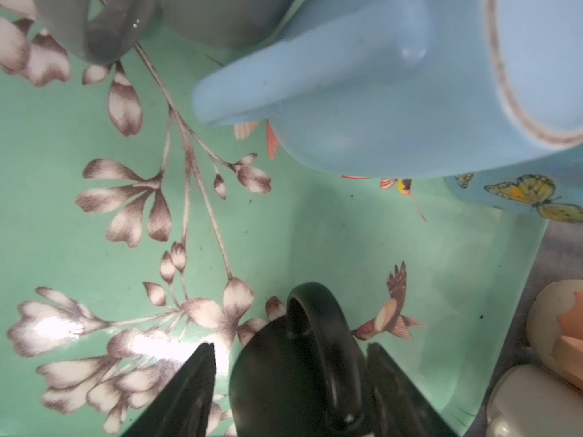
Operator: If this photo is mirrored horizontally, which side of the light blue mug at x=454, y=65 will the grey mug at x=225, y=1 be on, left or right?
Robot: Right
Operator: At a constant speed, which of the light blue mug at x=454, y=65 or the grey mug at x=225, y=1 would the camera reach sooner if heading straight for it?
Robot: The light blue mug
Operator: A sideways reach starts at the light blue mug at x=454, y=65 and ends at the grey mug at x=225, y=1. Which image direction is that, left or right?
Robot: Left
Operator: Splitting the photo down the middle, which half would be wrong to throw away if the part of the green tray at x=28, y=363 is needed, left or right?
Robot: Left
